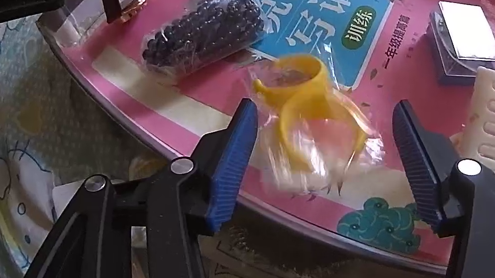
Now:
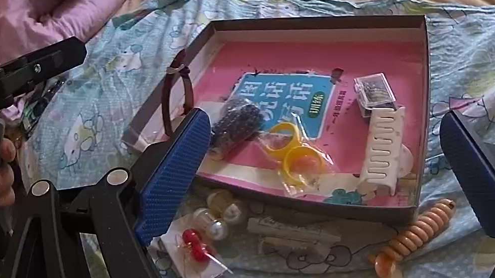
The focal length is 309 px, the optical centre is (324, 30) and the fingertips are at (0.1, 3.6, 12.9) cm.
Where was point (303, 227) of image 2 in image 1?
[300, 270]
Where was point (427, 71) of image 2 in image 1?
out of view
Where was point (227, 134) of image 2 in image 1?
[192, 44]
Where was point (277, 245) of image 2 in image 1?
out of view
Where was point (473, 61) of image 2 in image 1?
out of view
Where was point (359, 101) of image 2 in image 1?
[440, 44]
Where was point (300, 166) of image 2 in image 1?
[312, 134]
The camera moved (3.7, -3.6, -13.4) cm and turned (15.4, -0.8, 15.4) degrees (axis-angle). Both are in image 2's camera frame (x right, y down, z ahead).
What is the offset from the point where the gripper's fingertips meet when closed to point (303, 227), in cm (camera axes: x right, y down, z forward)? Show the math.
Same point in image 1: (300, 270)
Lens distortion: significant, but it mostly cancels in the depth
With the camera's turn undone = (300, 270) rotated by (-15.4, 0.8, -15.4) degrees = (396, 439)
Parallax in y = 439 - 227 = 212 px
Pixels from centre = 439 - 30 = 409 px
Depth = (focal length * move down - pixels from centre * move ahead) / parallax = (309 * (-3.6) - 409 * (-13.4)) / 212 = (-1112.4 - (-5480.6)) / 212 = 4368.2 / 212 = 20.6 cm
Right of the camera: about -1.6 cm
Down from the camera: about 15.4 cm
Offset = (right, down, depth) - fingertips = (-1.6, 15.4, 20.6) - (0.1, 3.6, 12.9) = (-1.7, 11.8, 7.7) cm
Between the fingers? no
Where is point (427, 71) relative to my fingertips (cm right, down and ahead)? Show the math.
Same point in image 1: out of view, so can't triangulate
Estimated depth: about 28.1 cm
Right of the camera: about 9.8 cm
Down from the camera: about 3.8 cm
Offset = (right, down, depth) - fingertips = (9.8, 3.8, 28.1) - (0.1, 3.6, 12.9) = (9.7, 0.2, 15.2) cm
Between the fingers? no
